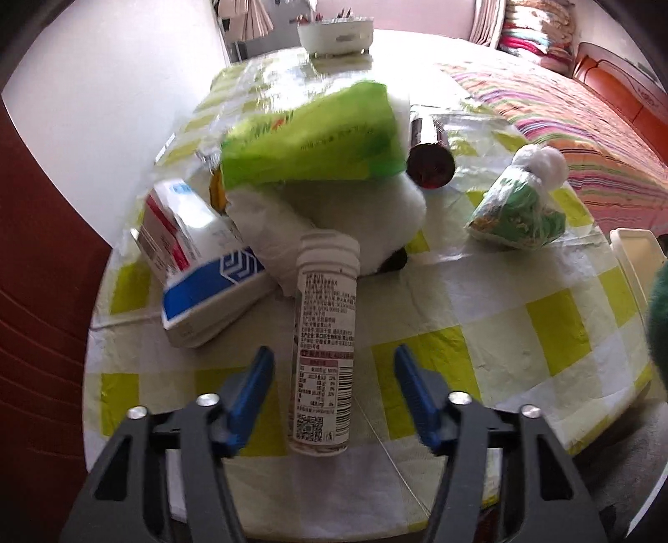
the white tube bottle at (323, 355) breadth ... 1.1 inches
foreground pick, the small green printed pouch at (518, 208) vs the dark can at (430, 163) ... The small green printed pouch
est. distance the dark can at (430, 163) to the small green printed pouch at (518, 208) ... 2.9 inches
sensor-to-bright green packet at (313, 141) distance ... 4.2 inches
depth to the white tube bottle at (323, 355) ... 4.2 inches
